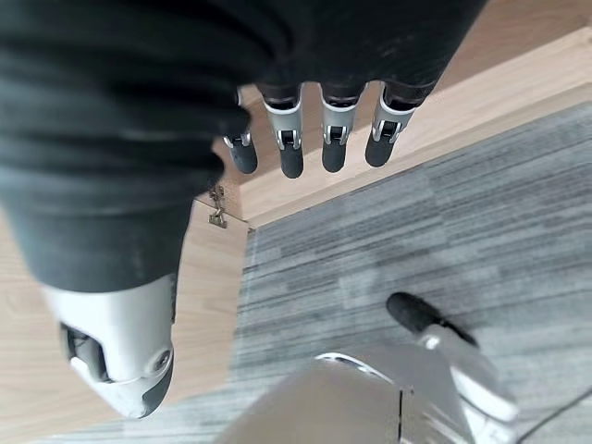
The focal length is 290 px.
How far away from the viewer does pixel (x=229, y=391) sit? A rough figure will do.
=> Roughly 76 centimetres.
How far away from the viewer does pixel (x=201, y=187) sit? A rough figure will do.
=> Roughly 6 centimetres.
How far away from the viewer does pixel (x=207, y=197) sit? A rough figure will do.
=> Roughly 69 centimetres.
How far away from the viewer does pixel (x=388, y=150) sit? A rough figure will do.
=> Roughly 17 centimetres.
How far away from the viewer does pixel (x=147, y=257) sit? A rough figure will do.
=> Roughly 6 centimetres.
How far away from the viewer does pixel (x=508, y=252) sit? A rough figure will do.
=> Roughly 56 centimetres.
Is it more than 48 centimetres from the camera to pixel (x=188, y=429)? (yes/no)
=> yes
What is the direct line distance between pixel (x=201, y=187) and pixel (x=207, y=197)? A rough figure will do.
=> Roughly 66 centimetres.
